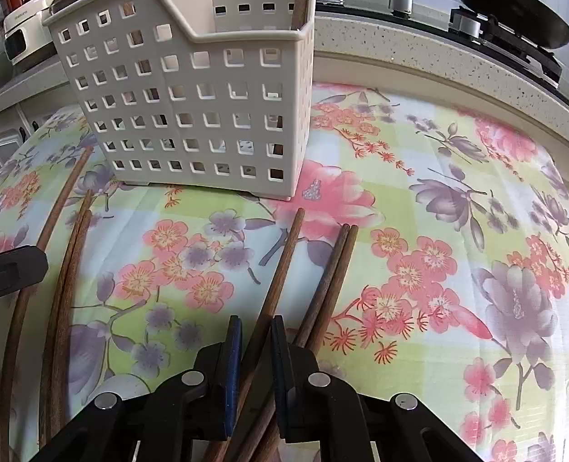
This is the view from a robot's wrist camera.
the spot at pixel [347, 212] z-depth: 0.18 m
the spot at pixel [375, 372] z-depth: 0.12 m
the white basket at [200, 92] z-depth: 0.13 m
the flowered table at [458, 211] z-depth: 0.19 m
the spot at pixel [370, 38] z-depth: 0.22 m
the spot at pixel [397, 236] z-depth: 0.17 m
